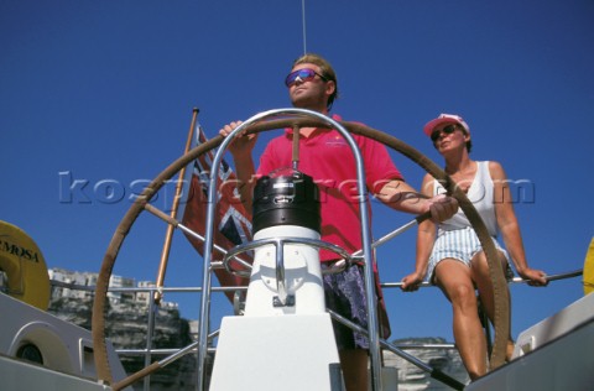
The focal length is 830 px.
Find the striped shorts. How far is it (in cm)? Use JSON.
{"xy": [458, 248], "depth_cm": 354.6}
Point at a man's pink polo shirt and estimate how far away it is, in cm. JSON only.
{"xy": [334, 178], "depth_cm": 325.9}
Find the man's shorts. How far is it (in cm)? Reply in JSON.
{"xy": [348, 306], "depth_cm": 301.2}
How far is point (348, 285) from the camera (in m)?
3.037
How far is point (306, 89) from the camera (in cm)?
333.9
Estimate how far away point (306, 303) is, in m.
2.506
